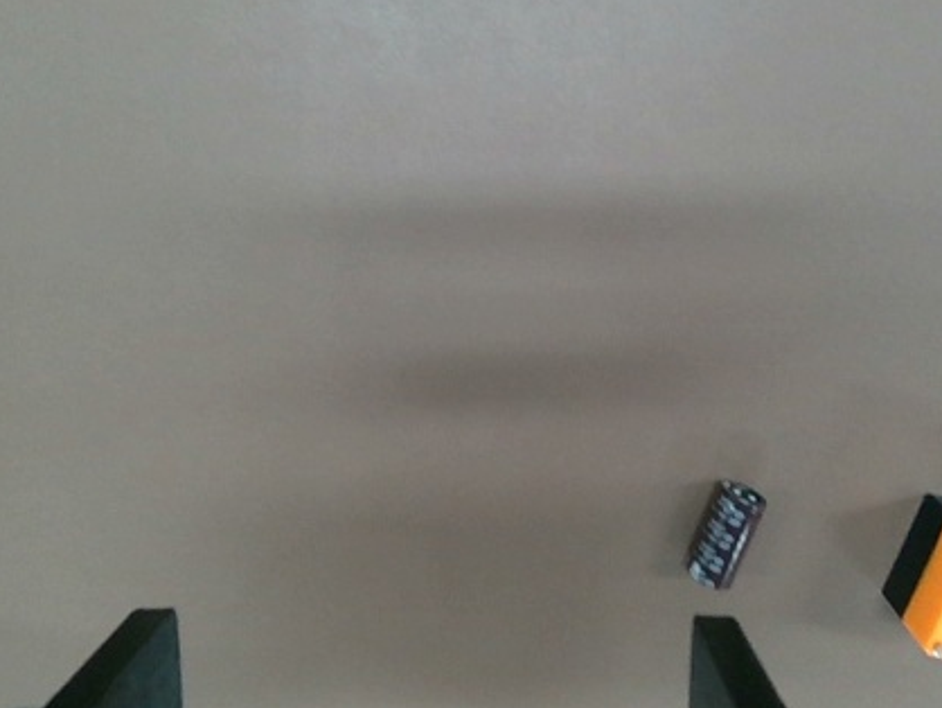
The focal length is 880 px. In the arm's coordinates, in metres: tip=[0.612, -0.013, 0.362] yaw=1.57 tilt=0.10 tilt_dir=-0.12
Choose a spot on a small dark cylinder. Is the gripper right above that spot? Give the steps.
Small dark cylinder: at (729, 531)
Spot straight below the gripper: (483, 288)
Offset right in the picture ~ 0.147 m
Offset up in the picture ~ -0.148 m
Picture right, in the arm's axes = (cos(yaw), sin(yaw)) = (cos(1.57), sin(1.57)) = (0.001, 1.000)
Picture up, in the arm's axes = (-sin(yaw), cos(yaw)) = (-1.000, 0.001)
Move = offset right * picture right + offset up * picture up = 0.147 * (0.001, 1.000) + (-0.148) * (-1.000, 0.001) = (0.148, 0.147) m
New position = tip + move = (0.612, -0.013) + (0.148, 0.147) = (0.760, 0.134) m
Distance to move = sqrt(0.148**2 + 0.147**2) = 0.209 m
Lined up (within 0.02 m)? 0.209 >= 0.02, so no
